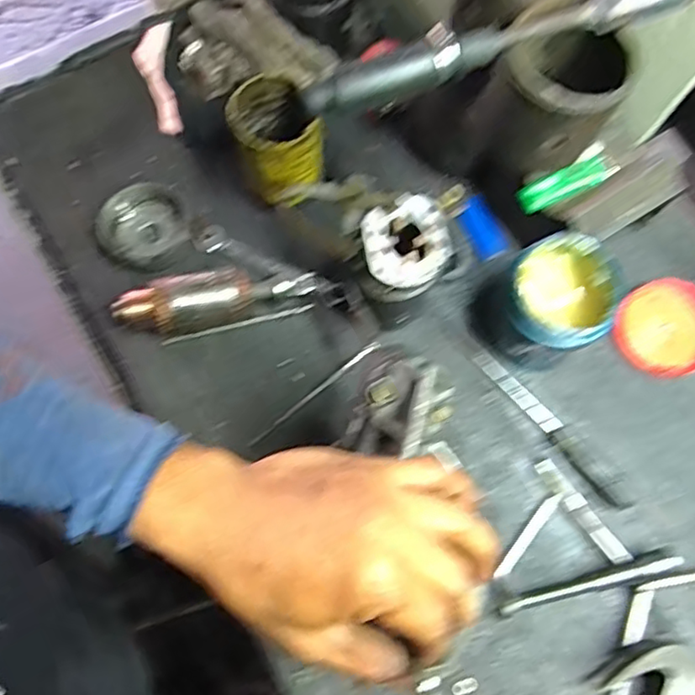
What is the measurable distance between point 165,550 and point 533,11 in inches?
15.77

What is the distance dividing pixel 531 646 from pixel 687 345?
0.31m

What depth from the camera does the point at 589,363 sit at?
0.60 metres

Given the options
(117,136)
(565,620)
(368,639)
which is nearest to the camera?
(368,639)

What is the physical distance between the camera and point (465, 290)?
1.995 feet

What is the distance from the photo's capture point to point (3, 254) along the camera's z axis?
61.88 inches

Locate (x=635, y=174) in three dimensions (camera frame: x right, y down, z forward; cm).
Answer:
(25.0, -15.1, 55.1)

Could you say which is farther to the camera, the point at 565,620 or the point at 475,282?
the point at 475,282

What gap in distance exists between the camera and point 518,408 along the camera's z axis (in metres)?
0.58

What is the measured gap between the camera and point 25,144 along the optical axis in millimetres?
650

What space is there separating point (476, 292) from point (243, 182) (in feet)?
0.87

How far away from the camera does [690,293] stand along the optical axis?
2.012ft

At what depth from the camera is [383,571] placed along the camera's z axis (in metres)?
0.25

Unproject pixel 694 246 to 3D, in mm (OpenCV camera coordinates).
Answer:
(348, -101, 638)

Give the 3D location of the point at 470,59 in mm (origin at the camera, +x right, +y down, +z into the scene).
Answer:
(77, -182, 398)

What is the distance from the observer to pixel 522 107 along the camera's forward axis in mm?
427

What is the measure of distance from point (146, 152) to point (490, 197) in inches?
14.03

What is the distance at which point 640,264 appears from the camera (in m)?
0.63

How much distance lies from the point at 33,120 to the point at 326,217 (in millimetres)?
334

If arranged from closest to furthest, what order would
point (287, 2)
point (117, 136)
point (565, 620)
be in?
1. point (565, 620)
2. point (287, 2)
3. point (117, 136)

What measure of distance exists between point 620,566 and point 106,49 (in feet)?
2.36

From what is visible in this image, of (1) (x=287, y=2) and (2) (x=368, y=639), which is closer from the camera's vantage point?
(2) (x=368, y=639)

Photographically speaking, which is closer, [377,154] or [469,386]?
[469,386]
